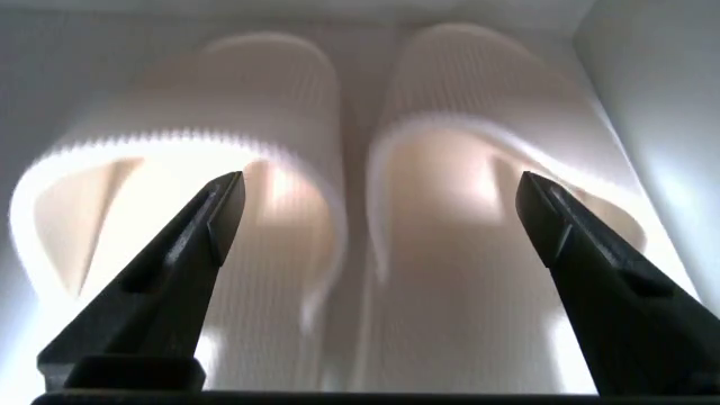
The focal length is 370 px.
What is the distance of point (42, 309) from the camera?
0.564ft

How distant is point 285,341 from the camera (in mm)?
164

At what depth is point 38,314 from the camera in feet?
0.561

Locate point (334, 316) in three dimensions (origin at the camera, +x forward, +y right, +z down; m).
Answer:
(0.175, -0.010, 0.055)

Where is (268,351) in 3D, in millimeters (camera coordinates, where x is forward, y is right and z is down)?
(161, -38, 66)

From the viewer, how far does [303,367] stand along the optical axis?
0.161 m

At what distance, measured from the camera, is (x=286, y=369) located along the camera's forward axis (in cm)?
15.9

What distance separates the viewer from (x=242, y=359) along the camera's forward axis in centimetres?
15.7

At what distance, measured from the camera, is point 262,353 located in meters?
0.160

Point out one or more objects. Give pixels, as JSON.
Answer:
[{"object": "white slippers", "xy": [450, 225]}]

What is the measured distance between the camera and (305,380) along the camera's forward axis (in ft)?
0.521

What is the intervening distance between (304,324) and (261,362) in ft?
0.079
